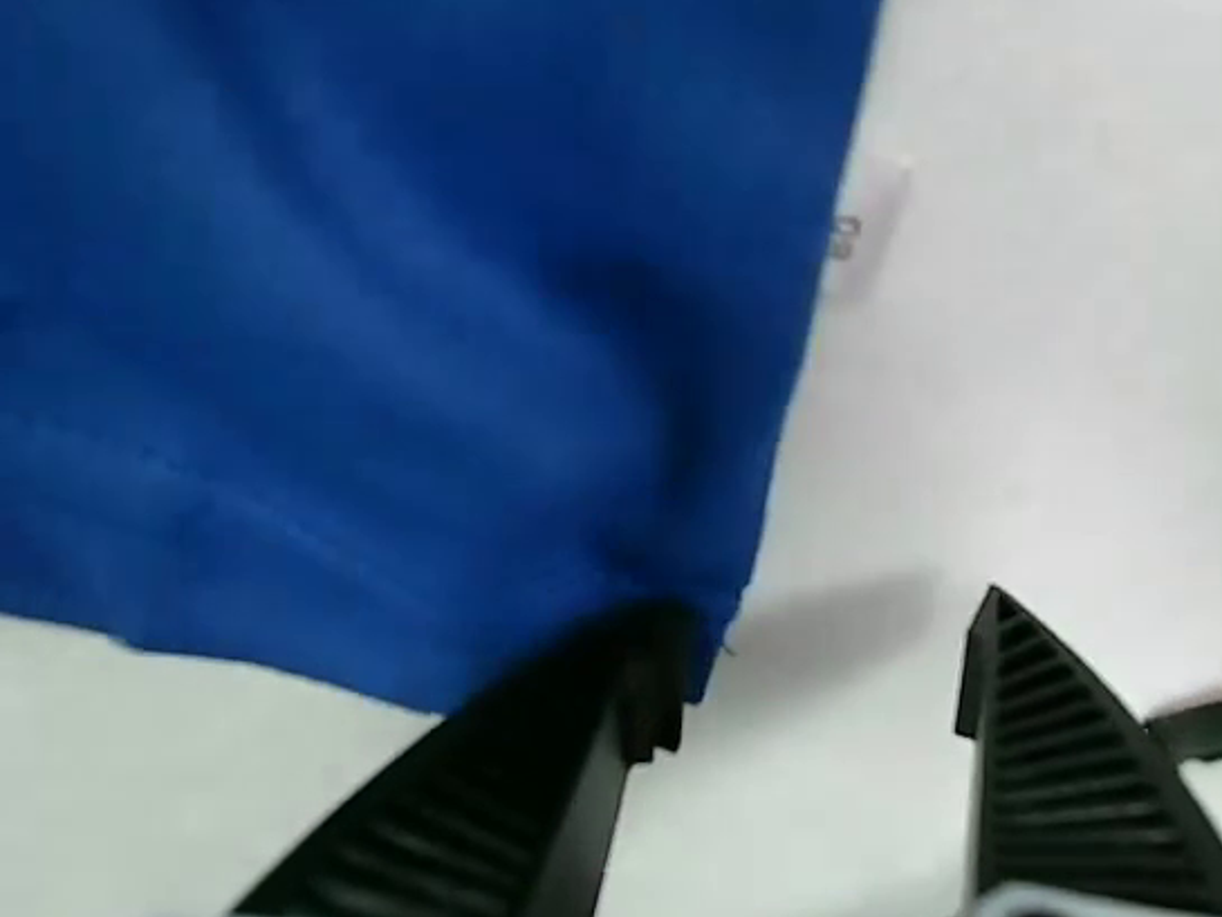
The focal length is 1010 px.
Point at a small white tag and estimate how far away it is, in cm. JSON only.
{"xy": [880, 176], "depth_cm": 10.1}
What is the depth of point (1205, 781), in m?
0.16
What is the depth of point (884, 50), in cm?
9.4
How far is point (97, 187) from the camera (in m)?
0.09
